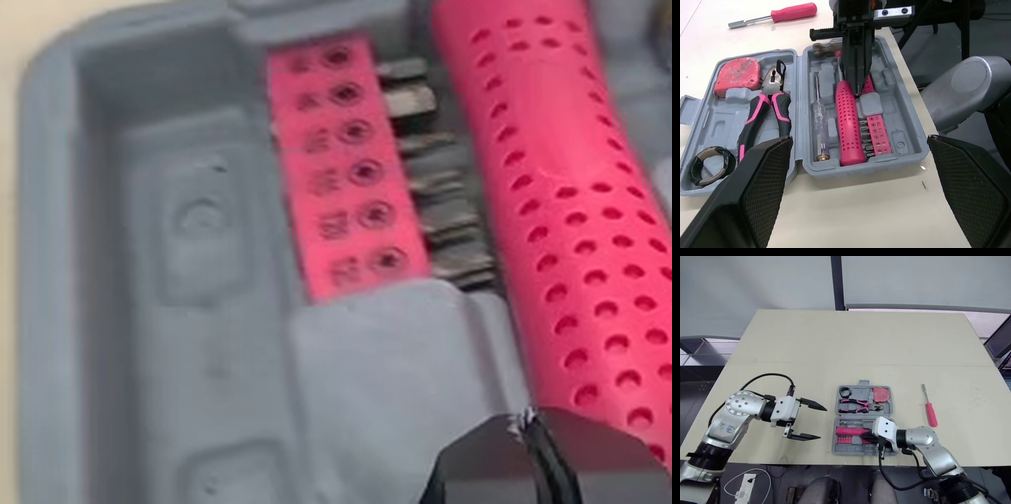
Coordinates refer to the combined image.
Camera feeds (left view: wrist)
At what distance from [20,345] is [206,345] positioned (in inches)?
0.92

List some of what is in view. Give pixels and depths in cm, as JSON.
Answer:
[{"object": "hammer", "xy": [606, 272], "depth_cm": 11.8}]

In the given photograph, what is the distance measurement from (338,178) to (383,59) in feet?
0.089

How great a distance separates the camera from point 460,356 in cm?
11.9

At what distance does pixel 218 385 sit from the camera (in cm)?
13.0

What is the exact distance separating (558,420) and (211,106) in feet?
0.283

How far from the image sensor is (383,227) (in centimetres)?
13.3

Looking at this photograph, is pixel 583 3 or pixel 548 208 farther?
pixel 583 3

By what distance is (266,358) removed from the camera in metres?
0.130

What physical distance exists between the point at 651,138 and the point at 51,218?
0.086m

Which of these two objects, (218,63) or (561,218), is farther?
(218,63)

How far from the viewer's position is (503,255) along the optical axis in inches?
5.04

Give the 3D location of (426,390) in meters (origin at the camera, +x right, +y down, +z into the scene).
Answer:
(0.011, 0.017, 0.116)

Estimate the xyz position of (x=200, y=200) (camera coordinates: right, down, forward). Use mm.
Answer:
(-20, -7, 149)

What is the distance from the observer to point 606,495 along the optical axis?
0.071 meters

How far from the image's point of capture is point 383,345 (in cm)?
12.0

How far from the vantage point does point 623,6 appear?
0.154 m
